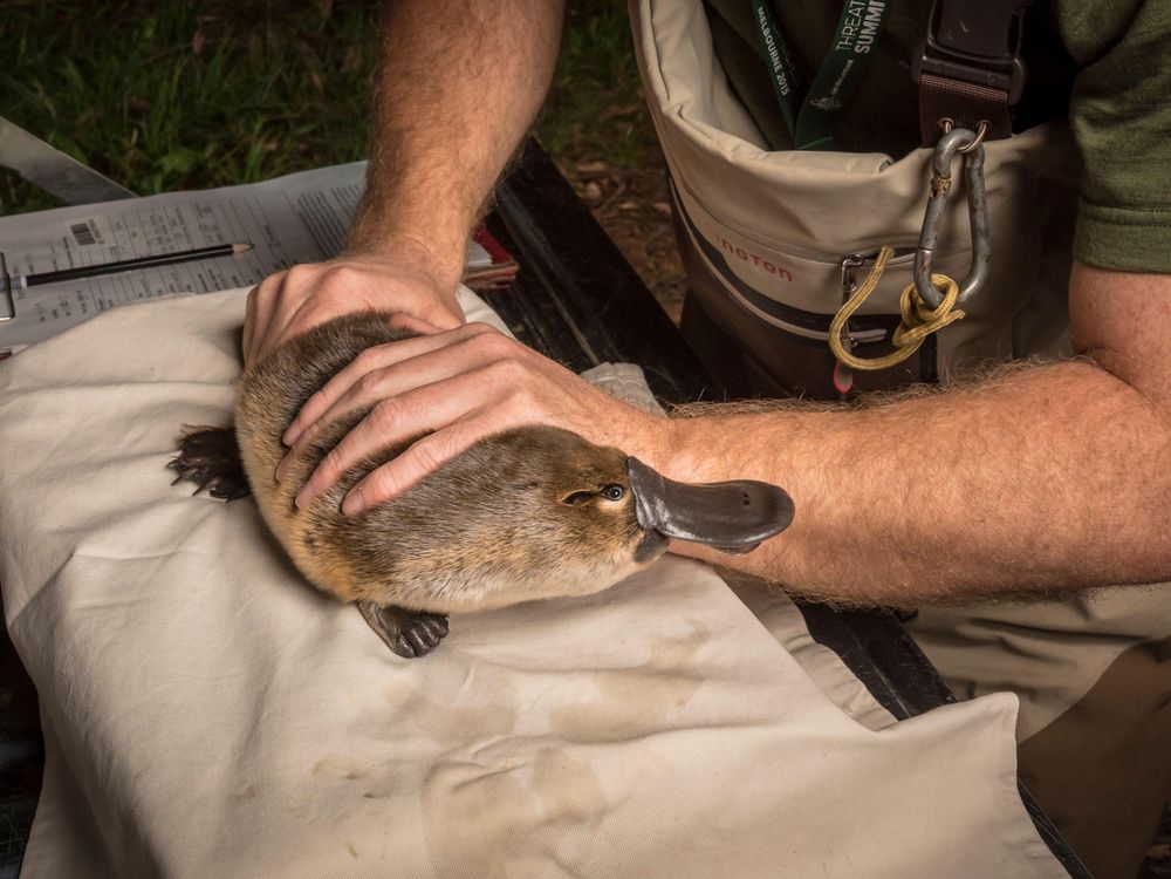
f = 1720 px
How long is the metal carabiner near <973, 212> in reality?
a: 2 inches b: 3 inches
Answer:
b: 3 inches
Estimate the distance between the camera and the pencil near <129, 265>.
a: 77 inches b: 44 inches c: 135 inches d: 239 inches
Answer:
b: 44 inches
